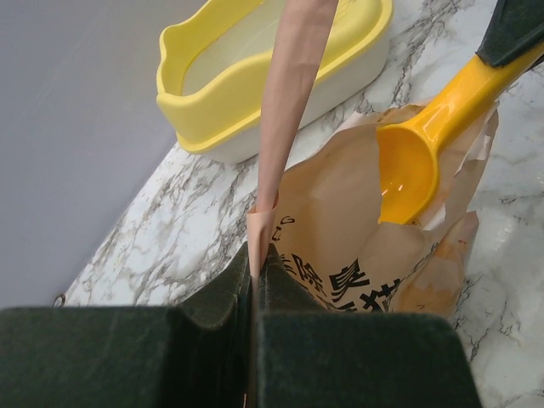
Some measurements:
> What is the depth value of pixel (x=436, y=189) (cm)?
19.4 centimeters
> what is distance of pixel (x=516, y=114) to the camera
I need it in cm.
34.6 centimeters
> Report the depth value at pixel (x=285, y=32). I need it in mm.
87 millimeters
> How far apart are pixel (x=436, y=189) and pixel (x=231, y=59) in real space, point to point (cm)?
55.8 centimeters
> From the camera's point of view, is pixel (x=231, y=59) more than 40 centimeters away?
Yes
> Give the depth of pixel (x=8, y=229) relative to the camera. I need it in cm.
58.5 centimeters
